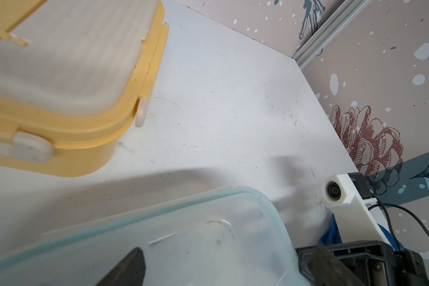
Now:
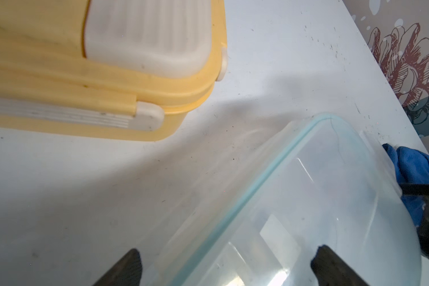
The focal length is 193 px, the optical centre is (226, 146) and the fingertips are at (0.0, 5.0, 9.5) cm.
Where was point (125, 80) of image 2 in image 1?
[8, 111]
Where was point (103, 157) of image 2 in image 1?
[4, 186]
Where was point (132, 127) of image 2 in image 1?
[15, 155]
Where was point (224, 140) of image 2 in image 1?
[154, 186]
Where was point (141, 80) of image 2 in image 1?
[27, 113]
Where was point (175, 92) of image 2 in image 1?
[63, 128]
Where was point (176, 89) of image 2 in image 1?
[65, 126]
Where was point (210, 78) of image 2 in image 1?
[112, 121]
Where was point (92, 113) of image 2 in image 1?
out of view
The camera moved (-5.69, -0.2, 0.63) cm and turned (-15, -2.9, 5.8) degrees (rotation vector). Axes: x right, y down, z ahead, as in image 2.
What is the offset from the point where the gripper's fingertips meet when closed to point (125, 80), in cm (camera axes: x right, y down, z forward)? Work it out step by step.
Same point in image 1: (8, 111)
Lens distortion: small
Corrected for the turn = (8, 111) rotated by (15, 2.9, -5.8) degrees = (11, 82)
Disparity in x = 11 - 125 = -114 px
Pixels from centre = 11 - 226 = -215 px
Depth = (focal length × move right - pixels from centre × move ahead) / disparity = (193 × (-5.69) - (-215) × 0.63) / (-114) = (-1098.17 - (-135.45)) / (-114) = -962.72 / (-114) = 8.4 cm
Right of the camera ≈ -4.4 cm
Down from the camera ≈ -2.7 cm
From the fingertips = (right, down, depth) - fingertips = (-4.4, -2.7, 8.4) - (0.0, 5.0, 9.5) = (-4.4, -7.7, -1.1) cm
Between the fingers? no
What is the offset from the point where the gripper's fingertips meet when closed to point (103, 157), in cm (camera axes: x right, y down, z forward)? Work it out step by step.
Same point in image 1: (4, 186)
Lens distortion: small
Corrected for the turn = (4, 186) rotated by (15, 2.9, -5.8) degrees = (34, 154)
Disparity in x = 34 - 103 = -69 px
Pixels from centre = 34 - 226 = -192 px
Depth = (focal length × move right - pixels from centre × move ahead) / disparity = (193 × (-5.69) - (-192) × 0.63) / (-69) = (-1098.17 - (-120.96)) / (-69) = -977.21 / (-69) = 14.2 cm
Right of the camera = (x - centre x) × depth / focal length = (103 - 226) × 14.2 / 193 = -9.0 cm
Down from the camera = (y - centre y) × depth / focal length = (157 - 146) × 14.2 / 193 = 0.8 cm
From the fingertips = (right, down, depth) - fingertips = (-9.0, 0.8, 14.2) - (0.0, 5.0, 9.5) = (-9.0, -4.2, 4.7) cm
Between the fingers? no
